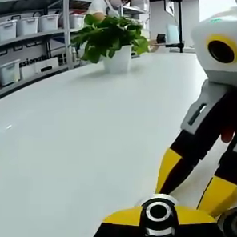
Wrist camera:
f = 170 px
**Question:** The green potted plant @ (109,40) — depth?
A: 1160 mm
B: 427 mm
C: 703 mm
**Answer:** C

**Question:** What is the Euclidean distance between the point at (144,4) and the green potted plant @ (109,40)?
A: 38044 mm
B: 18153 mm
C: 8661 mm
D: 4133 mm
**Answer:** D

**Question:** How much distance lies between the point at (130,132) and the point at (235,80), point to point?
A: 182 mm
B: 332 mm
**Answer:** A

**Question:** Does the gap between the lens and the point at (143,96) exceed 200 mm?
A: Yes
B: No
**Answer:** A

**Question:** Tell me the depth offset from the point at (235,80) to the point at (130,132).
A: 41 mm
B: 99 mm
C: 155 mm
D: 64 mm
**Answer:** C

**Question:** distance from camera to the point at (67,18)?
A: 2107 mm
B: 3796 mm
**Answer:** A

